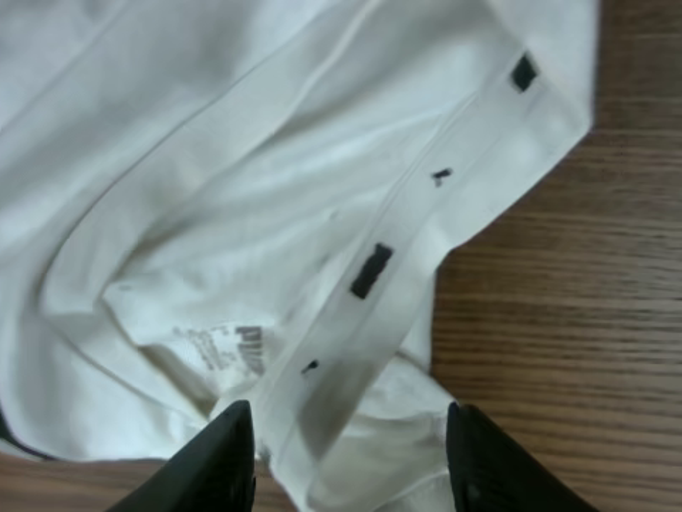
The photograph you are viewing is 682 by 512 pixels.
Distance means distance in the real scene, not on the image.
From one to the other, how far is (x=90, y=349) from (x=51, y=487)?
17.9 centimetres

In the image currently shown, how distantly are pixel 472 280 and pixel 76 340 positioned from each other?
4.90 inches

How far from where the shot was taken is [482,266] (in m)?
0.148

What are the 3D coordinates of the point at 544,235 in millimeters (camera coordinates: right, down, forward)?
(63, -6, 139)

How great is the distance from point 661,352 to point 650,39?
99mm

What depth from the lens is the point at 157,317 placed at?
0.438ft

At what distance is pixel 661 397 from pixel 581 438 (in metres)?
0.033

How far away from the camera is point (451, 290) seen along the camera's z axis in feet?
0.505

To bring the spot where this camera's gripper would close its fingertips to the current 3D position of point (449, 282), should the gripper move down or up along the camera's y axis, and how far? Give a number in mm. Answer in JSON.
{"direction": "up", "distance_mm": 26}

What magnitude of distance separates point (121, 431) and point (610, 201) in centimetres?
17.3

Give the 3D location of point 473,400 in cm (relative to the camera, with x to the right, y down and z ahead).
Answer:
(5.1, 5.5, 17.4)

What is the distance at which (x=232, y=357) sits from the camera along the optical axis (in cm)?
13.9

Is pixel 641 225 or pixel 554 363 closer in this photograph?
pixel 641 225

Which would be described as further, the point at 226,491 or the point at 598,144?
the point at 598,144

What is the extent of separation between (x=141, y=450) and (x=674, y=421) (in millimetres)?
190

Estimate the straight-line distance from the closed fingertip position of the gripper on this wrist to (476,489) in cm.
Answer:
2.7

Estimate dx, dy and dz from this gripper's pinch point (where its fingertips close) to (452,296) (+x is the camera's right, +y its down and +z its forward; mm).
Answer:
(34, -21, 60)

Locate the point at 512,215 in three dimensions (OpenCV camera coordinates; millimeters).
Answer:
(52, -12, 138)

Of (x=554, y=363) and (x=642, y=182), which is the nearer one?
(x=642, y=182)

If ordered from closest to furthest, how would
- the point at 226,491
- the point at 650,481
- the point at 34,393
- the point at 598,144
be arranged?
1. the point at 226,491
2. the point at 598,144
3. the point at 34,393
4. the point at 650,481

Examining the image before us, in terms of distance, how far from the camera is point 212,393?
0.488 feet

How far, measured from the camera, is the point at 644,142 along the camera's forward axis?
121 millimetres

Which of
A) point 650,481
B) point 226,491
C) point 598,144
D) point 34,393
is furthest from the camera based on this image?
point 650,481

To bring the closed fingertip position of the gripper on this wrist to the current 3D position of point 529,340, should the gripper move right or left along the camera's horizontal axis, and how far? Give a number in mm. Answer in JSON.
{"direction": "right", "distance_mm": 61}

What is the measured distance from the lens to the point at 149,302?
13.2 centimetres

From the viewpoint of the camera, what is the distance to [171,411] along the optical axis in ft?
0.499

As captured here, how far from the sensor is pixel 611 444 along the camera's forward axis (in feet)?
0.558
